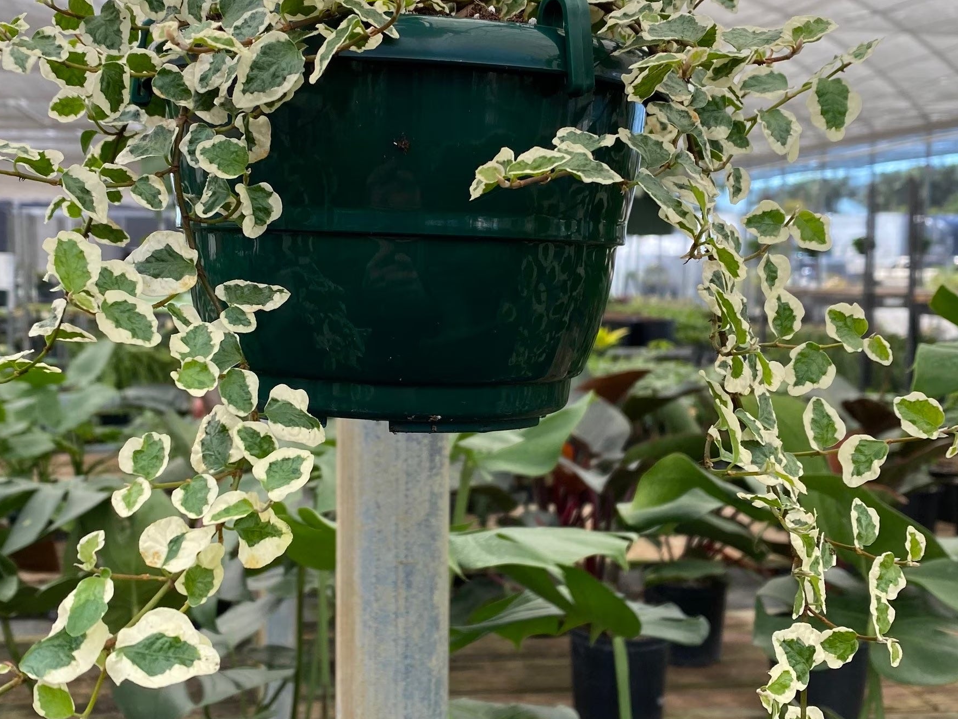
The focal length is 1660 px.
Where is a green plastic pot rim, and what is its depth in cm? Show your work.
Location: (482, 47)
Edges: (339, 56), (629, 63)
Size in pixels = √((629 − 339)² + (63 − 56)²) = 290 px
True size ≈ 10.8 cm
Depth = focal length × true size ÷ size in pixels = 1660 × 10.8 ÷ 290 = 61.8 cm
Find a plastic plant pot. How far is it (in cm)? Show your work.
Location: (420, 231)
Edges: (358, 416), (515, 25)
Size in pixels = √((515 − 358)² + (416 − 25)²) = 421 px
True size ≈ 16.2 cm
Depth = focal length × true size ÷ size in pixels = 1660 × 16.2 ÷ 421 = 63.9 cm
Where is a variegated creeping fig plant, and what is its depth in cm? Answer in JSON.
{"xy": [277, 24], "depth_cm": 62.9}
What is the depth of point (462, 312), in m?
0.643
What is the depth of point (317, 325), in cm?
65.4
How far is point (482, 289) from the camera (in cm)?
64.2
